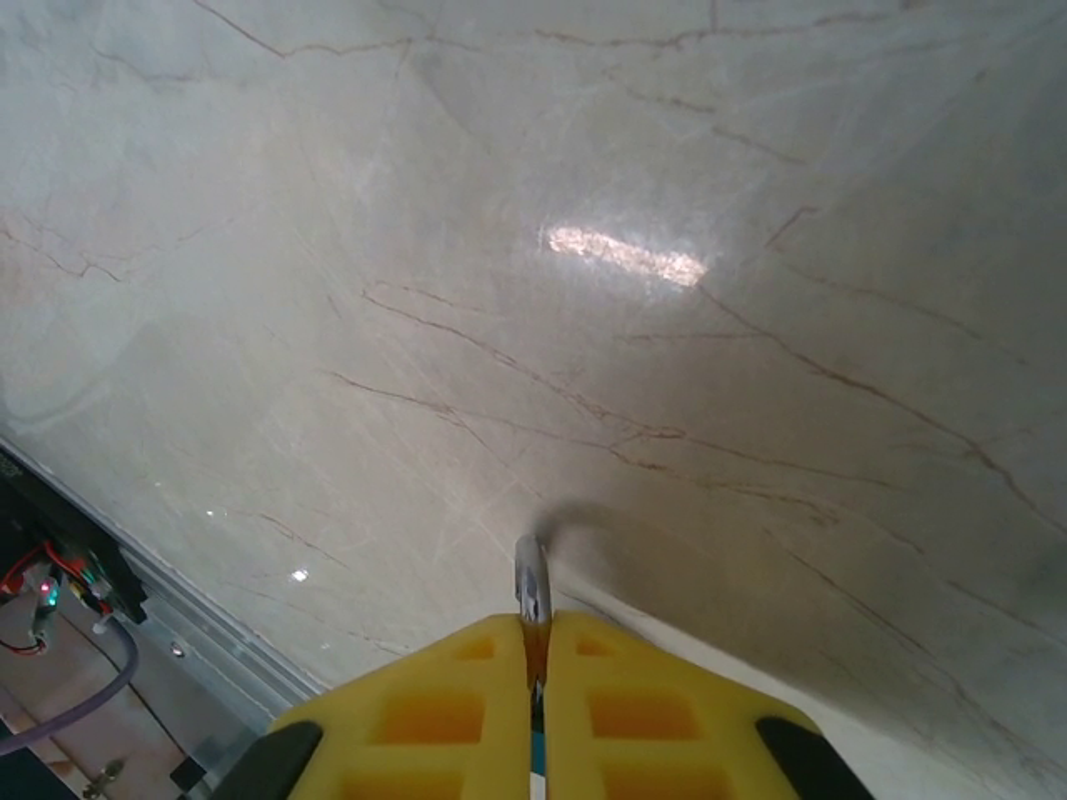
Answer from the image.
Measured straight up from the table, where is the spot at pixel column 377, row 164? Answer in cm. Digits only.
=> 0
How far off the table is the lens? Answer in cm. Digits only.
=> 6
